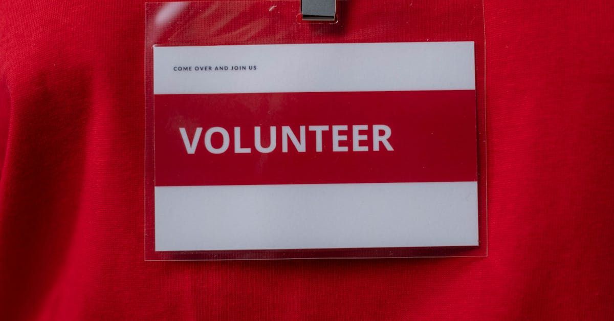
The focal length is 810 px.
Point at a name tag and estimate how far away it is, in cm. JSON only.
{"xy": [315, 147], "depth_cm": 22.6}
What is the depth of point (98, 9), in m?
0.231
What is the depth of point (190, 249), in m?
0.227
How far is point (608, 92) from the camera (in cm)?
22.8
